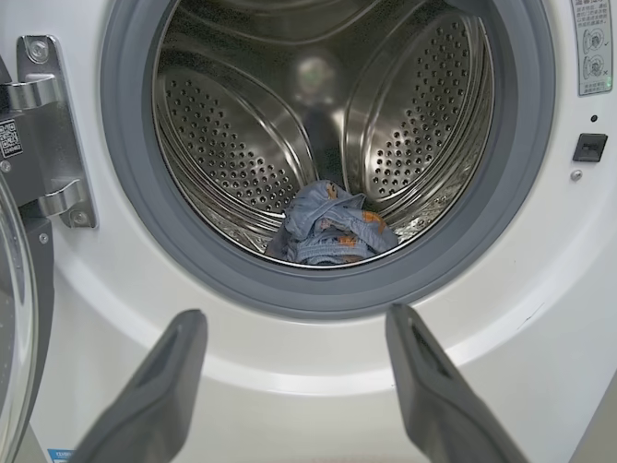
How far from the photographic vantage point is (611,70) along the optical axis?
0.972 feet

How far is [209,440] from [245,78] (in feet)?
1.340

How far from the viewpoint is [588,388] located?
1.365 ft

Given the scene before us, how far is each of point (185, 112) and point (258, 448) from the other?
1.264 ft

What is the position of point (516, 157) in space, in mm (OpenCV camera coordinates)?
(151, -53, 324)

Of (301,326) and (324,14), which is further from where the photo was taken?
(324,14)

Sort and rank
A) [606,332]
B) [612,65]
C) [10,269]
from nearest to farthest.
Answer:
1. [10,269]
2. [612,65]
3. [606,332]

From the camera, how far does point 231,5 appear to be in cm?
50.5

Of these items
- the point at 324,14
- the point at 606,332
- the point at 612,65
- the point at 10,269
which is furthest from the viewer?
the point at 324,14

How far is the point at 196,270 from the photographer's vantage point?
1.166 feet

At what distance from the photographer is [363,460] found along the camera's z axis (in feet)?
1.479

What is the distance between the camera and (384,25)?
52.7 cm

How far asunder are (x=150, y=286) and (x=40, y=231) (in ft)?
0.326

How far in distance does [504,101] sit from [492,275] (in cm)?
14.0

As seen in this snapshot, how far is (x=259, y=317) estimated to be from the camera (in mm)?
385

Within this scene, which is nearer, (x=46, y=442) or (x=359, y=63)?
(x=46, y=442)

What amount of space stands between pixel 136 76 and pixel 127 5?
41 mm

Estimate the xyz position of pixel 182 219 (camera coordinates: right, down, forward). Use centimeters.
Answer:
(-9.6, -0.8, 34.2)

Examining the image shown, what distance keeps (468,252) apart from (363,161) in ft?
0.881

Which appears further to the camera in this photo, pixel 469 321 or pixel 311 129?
pixel 311 129

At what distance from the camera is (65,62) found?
27.8 cm

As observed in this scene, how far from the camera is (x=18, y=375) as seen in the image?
0.185 metres

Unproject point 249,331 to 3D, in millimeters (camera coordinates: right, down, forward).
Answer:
(-52, 88, 390)
